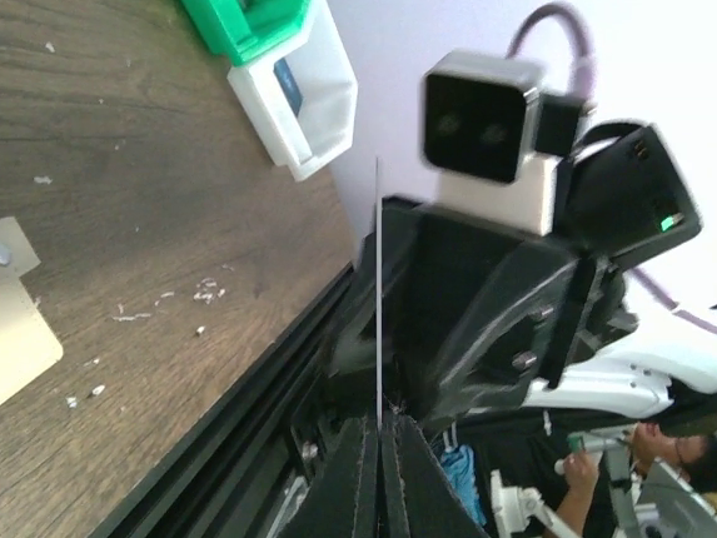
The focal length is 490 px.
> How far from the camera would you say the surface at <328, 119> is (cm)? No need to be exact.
54 cm
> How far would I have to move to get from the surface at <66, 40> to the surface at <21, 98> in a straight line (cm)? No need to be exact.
6 cm
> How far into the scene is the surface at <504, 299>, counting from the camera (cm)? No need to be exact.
16 cm
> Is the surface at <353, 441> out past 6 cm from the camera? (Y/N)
Y
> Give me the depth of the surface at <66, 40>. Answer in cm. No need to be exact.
27 cm
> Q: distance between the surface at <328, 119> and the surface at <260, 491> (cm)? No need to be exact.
37 cm
